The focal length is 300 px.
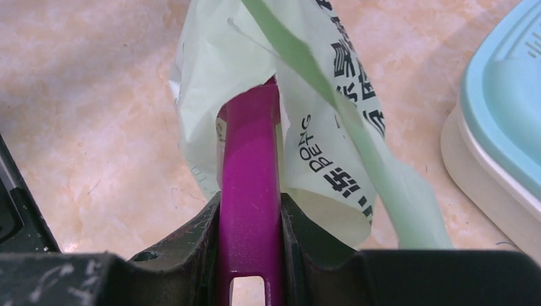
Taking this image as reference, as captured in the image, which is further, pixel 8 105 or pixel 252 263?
pixel 8 105

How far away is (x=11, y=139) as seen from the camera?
1.132 feet

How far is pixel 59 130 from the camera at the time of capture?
13.79 inches

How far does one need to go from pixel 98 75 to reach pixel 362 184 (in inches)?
14.40

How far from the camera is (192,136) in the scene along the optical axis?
13.3cm

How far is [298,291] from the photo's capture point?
71 millimetres

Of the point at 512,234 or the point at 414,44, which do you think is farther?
the point at 414,44

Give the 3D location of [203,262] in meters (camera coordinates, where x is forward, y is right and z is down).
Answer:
(0.072, -0.016, 0.027)

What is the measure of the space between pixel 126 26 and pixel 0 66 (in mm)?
170

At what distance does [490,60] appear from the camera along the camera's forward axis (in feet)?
0.850

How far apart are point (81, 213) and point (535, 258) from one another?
45.6 centimetres

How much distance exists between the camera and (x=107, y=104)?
0.364m

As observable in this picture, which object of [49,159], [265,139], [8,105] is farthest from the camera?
[8,105]

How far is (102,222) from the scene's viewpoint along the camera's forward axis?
0.311 metres

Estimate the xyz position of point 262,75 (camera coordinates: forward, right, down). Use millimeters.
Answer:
(132, -4, -34)

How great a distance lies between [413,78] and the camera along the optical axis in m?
0.381

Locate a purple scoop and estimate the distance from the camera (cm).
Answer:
(250, 169), 12.3 cm

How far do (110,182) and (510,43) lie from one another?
16.17 inches
